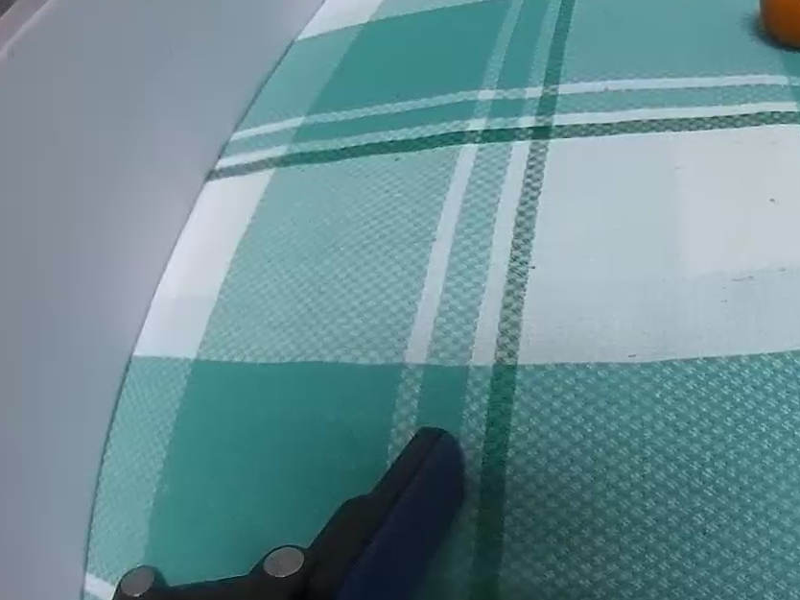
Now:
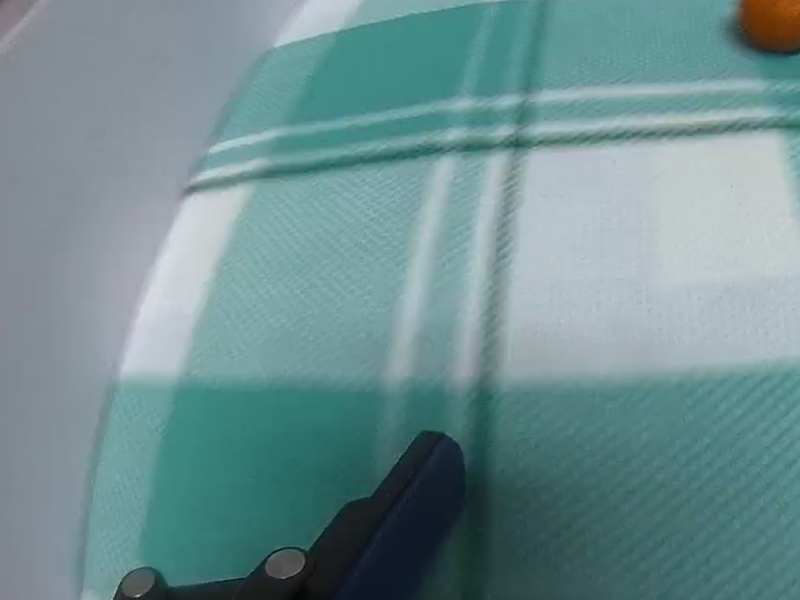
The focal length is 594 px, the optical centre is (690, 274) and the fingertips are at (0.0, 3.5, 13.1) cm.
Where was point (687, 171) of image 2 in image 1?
[709, 161]
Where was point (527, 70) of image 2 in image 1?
[550, 62]
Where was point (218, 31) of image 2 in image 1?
[242, 22]
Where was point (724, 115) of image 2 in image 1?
[746, 108]
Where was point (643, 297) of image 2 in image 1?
[662, 284]
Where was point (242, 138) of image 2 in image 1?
[266, 126]
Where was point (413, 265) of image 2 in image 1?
[434, 249]
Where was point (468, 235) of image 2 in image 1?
[489, 221]
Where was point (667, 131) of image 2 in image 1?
[689, 122]
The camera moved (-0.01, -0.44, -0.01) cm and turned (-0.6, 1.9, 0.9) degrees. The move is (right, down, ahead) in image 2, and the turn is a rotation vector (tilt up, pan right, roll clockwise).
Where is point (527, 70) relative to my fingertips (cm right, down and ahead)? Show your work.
Match in image 1: (550, 62)
Lens distortion: noticeable, but triangulation still works here
Without the rotation = (550, 62) rotated by (0.6, -1.9, -0.9) degrees = (525, 56)
Disparity in y = 56 - 70 = -14 px
Pixels from centre = 56 - 274 = -218 px
Depth = (focal length * move down - pixels from centre * move ahead) / disparity = (594 * (-0.44) - (-218) * (-0.01)) / (-14) = (-261.36 - 2.18) / (-14) = -263.54 / (-14) = 18.8 cm
Right of the camera ≈ -5.6 cm
Down from the camera ≈ -6.9 cm
Offset = (right, down, depth) - fingertips = (-5.6, -6.9, 18.8) - (0.0, 3.5, 13.1) = (-5.6, -10.4, 5.7) cm
Is that point where the fingertips would close? no
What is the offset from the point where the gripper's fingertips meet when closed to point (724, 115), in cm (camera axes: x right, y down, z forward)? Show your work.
Match in image 1: (746, 108)
Lens distortion: too large to triangulate
Estimated depth ≈ 17.9 cm
Right of the camera = (x - centre x) * depth / focal length = (724 - 690) * 17.9 / 594 = 1.0 cm
Down from the camera = (y - centre y) * depth / focal length = (115 - 274) * 17.9 / 594 = -4.8 cm
Offset = (right, down, depth) - fingertips = (1.0, -4.8, 17.9) - (0.0, 3.5, 13.1) = (1.0, -8.3, 4.8) cm
Is that point where the fingertips would close? no
